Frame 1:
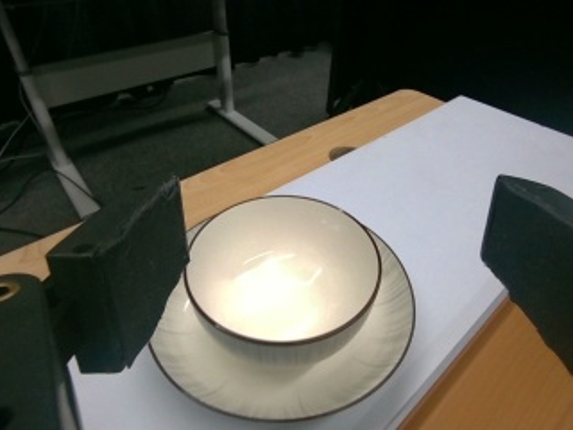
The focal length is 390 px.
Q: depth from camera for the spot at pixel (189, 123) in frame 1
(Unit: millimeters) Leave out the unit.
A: 1925
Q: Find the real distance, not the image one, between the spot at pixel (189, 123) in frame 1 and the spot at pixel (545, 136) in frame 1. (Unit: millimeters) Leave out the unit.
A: 1684
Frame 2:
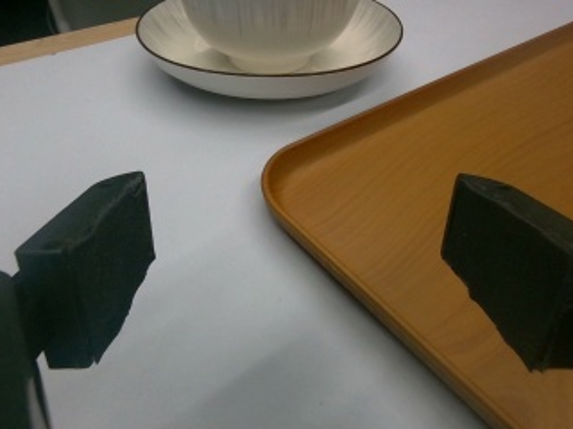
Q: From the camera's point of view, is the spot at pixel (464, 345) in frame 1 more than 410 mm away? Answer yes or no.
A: no
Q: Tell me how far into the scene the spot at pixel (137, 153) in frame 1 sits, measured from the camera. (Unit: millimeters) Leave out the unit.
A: 1699
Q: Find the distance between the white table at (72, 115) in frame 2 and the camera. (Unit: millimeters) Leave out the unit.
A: 233
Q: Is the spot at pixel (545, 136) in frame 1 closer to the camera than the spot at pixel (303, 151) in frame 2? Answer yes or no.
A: no
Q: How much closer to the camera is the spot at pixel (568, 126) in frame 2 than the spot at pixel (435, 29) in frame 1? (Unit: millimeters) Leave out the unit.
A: 911
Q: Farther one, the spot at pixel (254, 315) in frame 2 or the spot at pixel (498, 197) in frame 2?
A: spot at pixel (254, 315) in frame 2
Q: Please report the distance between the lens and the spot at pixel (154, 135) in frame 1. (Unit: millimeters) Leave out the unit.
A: 1817
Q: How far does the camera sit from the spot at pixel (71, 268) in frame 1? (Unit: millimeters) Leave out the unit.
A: 70
